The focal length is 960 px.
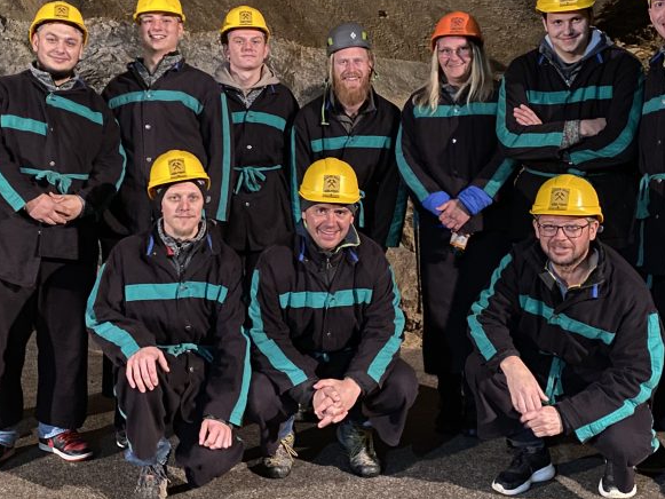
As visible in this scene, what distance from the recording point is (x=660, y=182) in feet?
11.8

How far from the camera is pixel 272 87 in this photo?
4.36 meters

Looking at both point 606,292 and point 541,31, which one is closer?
point 606,292

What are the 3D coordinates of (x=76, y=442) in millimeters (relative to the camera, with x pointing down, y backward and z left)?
(778, -3887, 1037)

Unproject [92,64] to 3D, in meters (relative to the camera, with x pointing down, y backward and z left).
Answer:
(-1.14, -5.83, 1.49)

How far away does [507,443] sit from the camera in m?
3.79

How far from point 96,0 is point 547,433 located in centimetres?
375

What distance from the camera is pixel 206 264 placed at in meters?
3.55

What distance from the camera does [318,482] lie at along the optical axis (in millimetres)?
3628

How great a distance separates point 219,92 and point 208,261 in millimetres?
900

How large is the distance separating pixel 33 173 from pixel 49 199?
0.17m

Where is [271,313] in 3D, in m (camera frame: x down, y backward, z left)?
(0.24, -3.69, 0.23)

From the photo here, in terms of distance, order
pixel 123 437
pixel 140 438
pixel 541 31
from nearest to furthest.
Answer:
pixel 140 438 < pixel 123 437 < pixel 541 31

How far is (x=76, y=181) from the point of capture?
12.6ft

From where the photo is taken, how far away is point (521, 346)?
370cm

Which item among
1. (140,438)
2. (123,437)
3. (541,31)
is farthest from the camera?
(541,31)

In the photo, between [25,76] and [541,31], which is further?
[541,31]

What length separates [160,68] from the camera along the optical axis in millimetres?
4073

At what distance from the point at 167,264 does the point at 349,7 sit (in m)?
2.40

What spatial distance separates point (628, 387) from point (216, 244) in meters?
1.55

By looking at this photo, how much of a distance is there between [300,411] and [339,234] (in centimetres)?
102

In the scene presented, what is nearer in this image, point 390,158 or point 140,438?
point 140,438

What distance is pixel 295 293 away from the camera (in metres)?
3.71
